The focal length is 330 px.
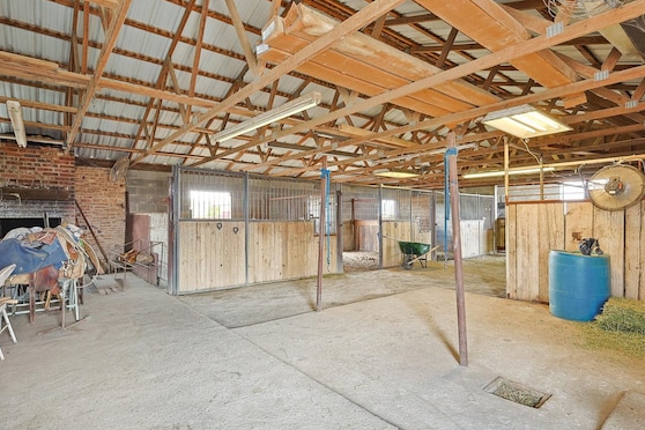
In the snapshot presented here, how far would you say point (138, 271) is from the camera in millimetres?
7859

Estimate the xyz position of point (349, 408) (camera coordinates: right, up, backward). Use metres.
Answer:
(0.19, -1.32, -2.23)

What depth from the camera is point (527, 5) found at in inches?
121

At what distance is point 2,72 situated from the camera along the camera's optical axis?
3.36 m

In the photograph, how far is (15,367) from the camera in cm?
290

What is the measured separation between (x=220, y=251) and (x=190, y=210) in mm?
992

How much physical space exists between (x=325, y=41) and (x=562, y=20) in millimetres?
1494

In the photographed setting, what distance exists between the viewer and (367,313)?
458 centimetres

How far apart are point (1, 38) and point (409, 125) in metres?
5.37

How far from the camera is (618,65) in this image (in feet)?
14.4

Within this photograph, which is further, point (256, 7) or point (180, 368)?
point (256, 7)

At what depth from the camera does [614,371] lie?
2798 mm

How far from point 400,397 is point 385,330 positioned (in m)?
1.51

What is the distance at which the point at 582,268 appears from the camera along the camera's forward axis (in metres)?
4.19

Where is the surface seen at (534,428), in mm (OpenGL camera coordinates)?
(1322, -1330, -2035)

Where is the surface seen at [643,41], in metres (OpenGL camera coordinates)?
(2.42, 1.31, -2.53)

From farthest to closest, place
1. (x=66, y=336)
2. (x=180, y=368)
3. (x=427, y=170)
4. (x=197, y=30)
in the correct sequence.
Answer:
1. (x=427, y=170)
2. (x=197, y=30)
3. (x=66, y=336)
4. (x=180, y=368)

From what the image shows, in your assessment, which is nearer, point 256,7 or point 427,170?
point 256,7

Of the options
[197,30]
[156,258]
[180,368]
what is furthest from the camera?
[156,258]

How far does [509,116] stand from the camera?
3.66m

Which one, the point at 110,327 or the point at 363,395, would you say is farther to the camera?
the point at 110,327

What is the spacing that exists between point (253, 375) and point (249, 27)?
13.5 ft

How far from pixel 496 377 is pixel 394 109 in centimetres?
567
